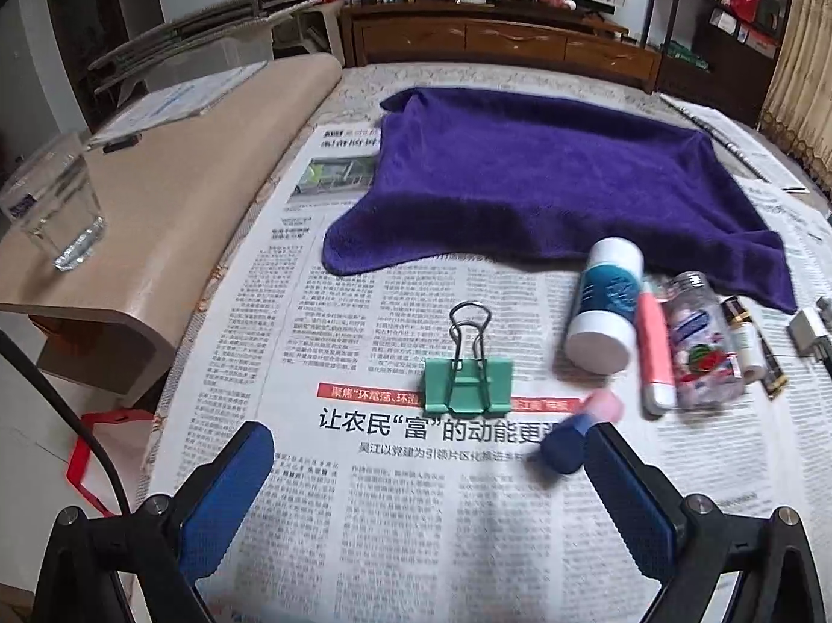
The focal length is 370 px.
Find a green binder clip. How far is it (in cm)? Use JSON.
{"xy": [472, 386], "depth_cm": 17.1}
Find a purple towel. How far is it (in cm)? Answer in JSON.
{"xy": [499, 174], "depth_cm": 28.4}
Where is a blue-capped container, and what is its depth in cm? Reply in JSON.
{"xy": [600, 340], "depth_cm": 16.4}
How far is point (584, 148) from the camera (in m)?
0.317
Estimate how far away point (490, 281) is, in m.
0.223
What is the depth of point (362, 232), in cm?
22.5
